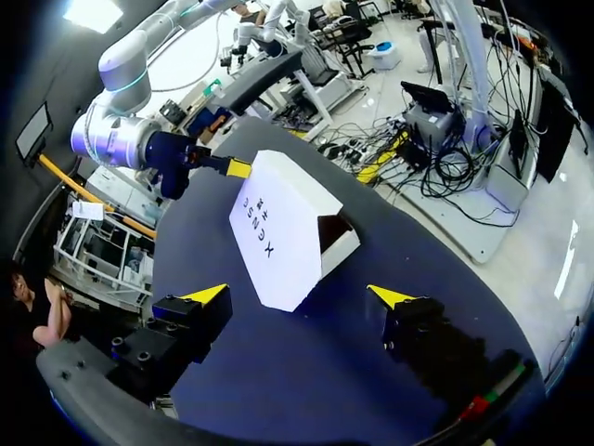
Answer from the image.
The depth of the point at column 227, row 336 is 278 mm.
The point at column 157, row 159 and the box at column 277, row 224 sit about 232 mm from each other.
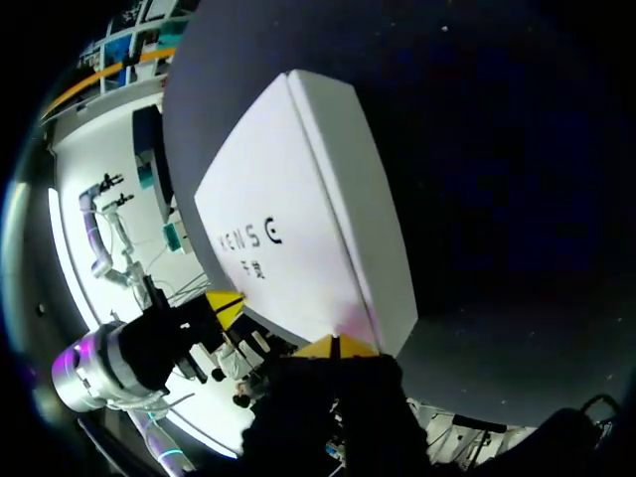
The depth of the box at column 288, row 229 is 90 mm.
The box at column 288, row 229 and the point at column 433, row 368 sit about 143 mm from each other.
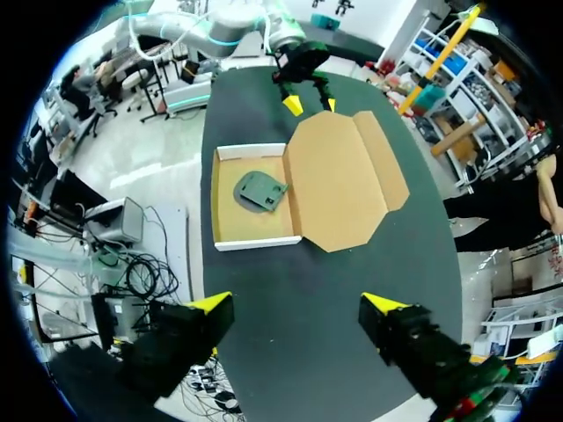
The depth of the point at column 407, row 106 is 734 mm.
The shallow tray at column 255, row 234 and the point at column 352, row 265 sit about 195 mm from each other.
